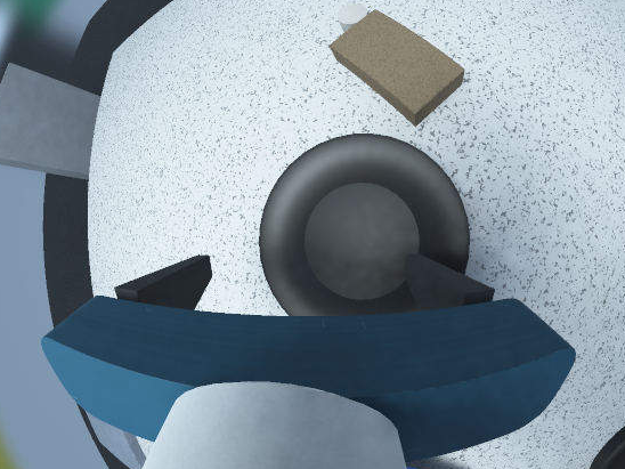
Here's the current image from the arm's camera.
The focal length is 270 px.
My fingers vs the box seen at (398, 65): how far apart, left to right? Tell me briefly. Something like 6.1 cm right.
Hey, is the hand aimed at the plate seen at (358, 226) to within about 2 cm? No
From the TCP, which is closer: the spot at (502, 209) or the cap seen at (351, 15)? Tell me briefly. The spot at (502, 209) is closer.
